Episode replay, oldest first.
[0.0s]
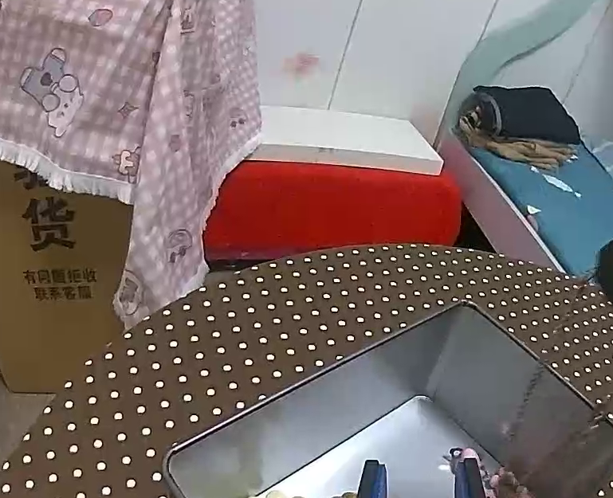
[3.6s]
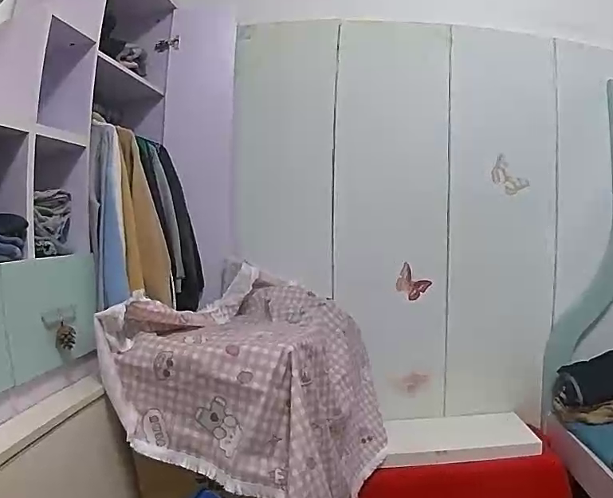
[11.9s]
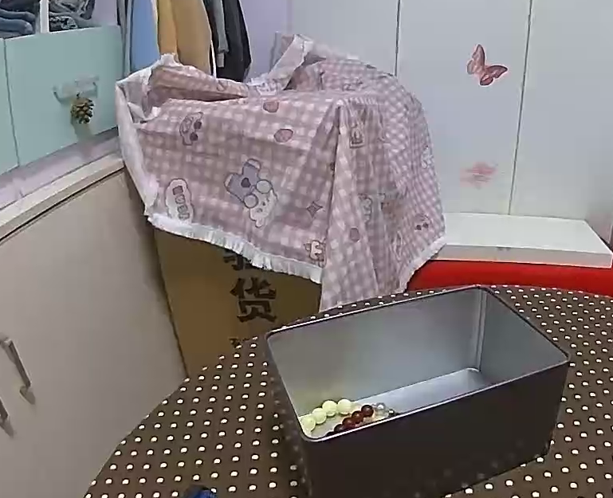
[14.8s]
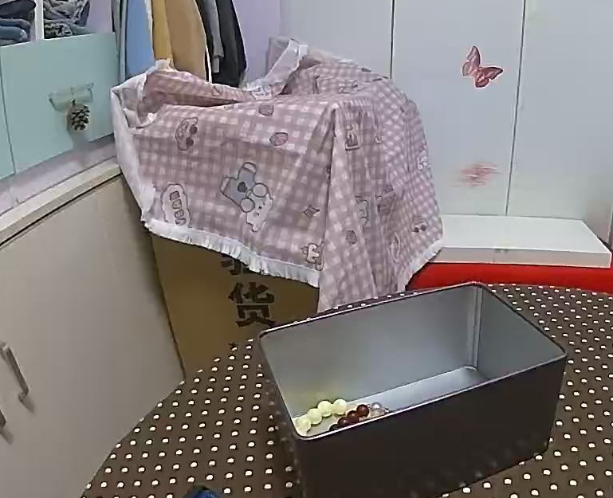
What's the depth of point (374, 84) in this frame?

Its depth is about 1.246 meters.

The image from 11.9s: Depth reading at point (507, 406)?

Estimated at 0.213 meters.

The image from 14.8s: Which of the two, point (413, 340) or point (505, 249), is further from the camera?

Point (505, 249) is more distant.

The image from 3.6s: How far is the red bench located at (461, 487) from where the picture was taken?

1.303 meters.

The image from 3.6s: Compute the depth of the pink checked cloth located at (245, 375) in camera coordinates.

That's 0.968 meters.

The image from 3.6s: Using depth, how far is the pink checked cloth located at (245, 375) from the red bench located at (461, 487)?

~0.811 meters

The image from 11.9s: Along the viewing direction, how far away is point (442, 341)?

It's roughly 0.307 meters from the lens.

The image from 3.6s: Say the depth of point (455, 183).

Point (455, 183) sits about 1.672 meters away.

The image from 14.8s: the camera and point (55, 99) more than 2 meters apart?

no

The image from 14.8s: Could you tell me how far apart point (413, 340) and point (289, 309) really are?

Straight line: 0.731 meters.

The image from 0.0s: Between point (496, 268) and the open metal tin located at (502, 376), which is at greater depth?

Point (496, 268) is the more distant one.

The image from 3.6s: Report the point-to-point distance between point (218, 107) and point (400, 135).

About 0.649 meters.

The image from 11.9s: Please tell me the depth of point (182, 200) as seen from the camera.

Looks like 0.952 meters.

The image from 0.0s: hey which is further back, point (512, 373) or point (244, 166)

Point (244, 166), I'd say.

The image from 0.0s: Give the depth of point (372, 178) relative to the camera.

Around 1.261 meters.

